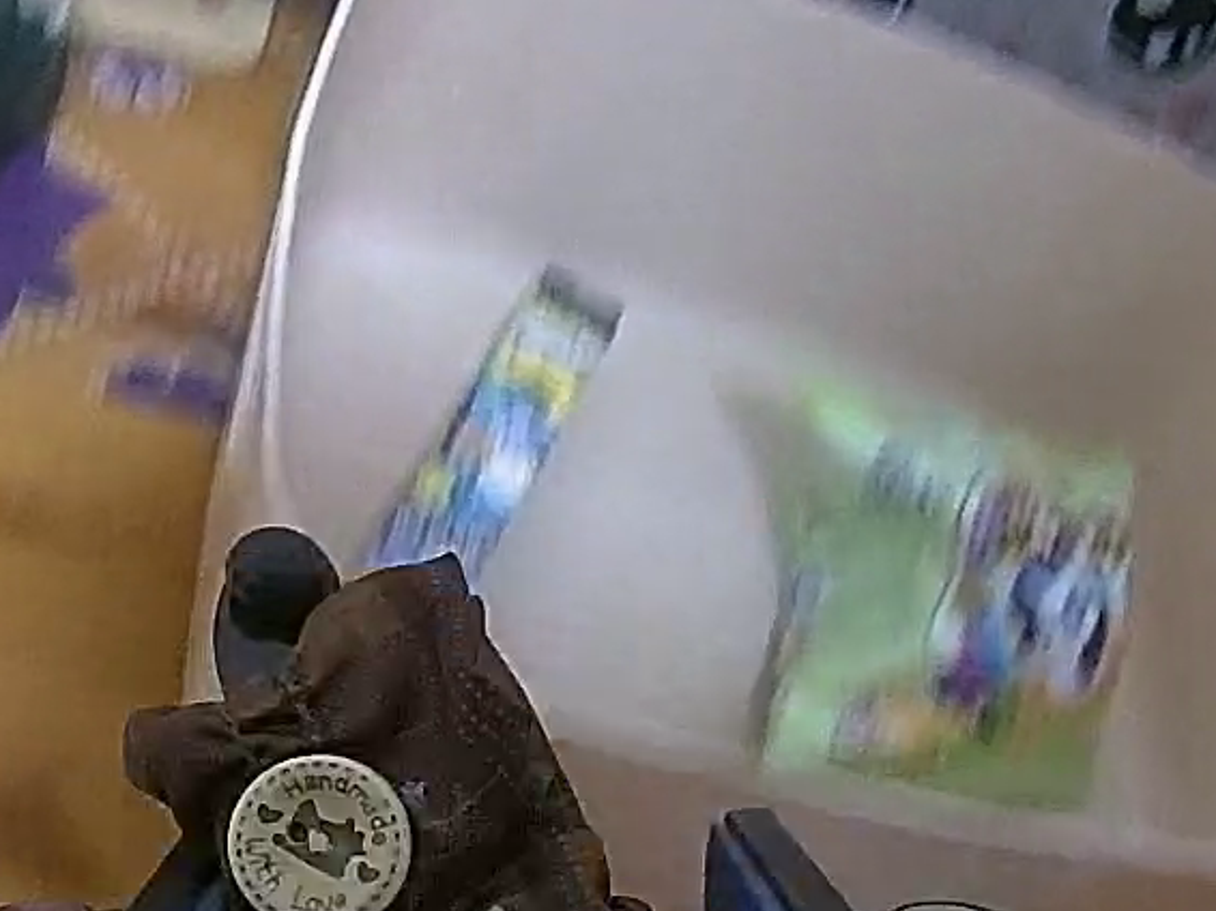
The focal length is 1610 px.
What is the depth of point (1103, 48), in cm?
43.9
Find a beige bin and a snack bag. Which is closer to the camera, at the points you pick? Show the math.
Beige bin: pixel (793, 183), depth: about 41.6 cm
Snack bag: pixel (959, 572), depth: about 36.5 cm
Comparison: 36.5 < 41.6
Answer: snack bag
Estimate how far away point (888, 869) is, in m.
0.271
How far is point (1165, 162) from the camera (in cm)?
40.2
